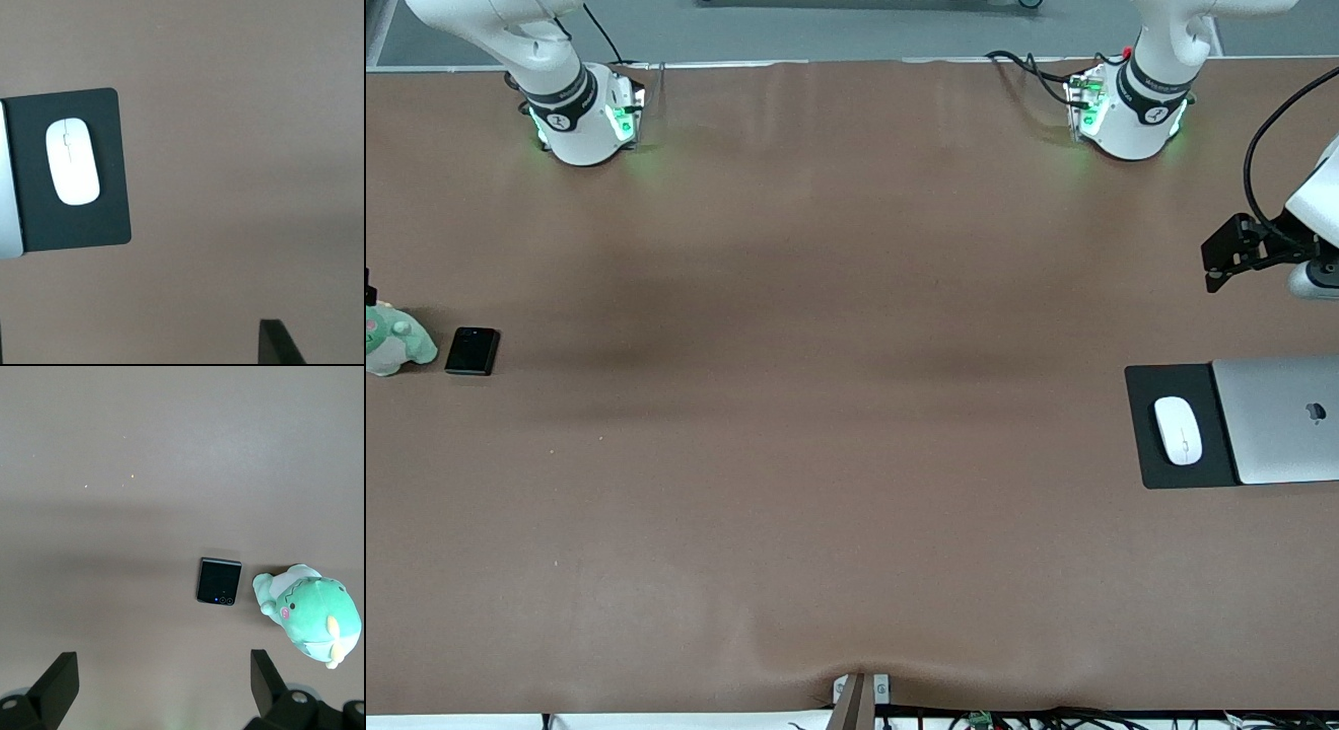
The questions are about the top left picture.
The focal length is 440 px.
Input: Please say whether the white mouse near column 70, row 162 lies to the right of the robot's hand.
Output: no
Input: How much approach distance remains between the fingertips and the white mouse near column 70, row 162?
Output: Something like 0.409 metres.
